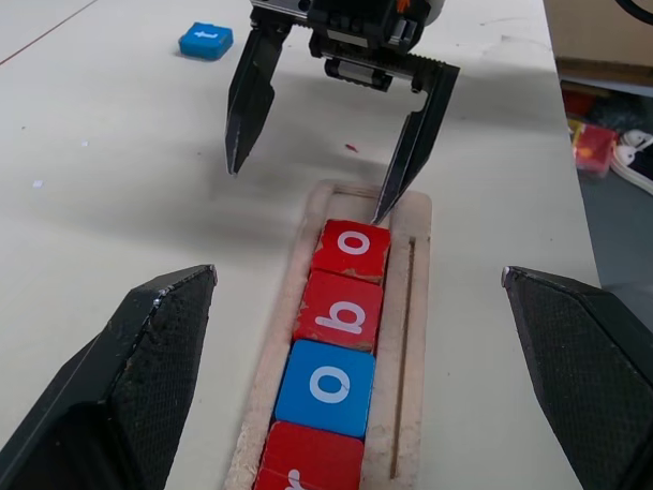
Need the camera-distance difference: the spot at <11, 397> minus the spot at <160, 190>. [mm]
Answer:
-72mm
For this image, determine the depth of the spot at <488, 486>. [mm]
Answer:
139mm
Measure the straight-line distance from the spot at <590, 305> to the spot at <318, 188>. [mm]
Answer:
165mm
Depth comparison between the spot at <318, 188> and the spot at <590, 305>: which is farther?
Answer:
The spot at <318, 188>
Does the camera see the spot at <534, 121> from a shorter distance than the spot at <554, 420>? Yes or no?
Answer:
No
